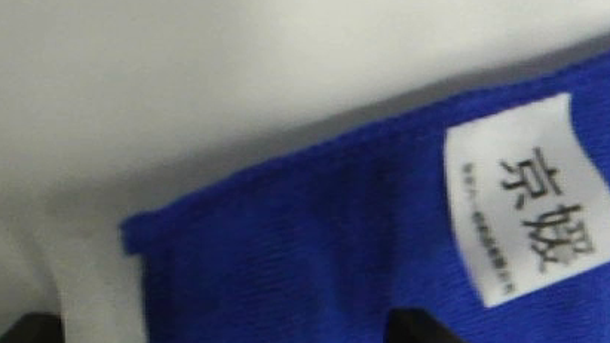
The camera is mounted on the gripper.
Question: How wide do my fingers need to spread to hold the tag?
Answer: 2.7 cm

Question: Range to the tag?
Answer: 13.1 cm

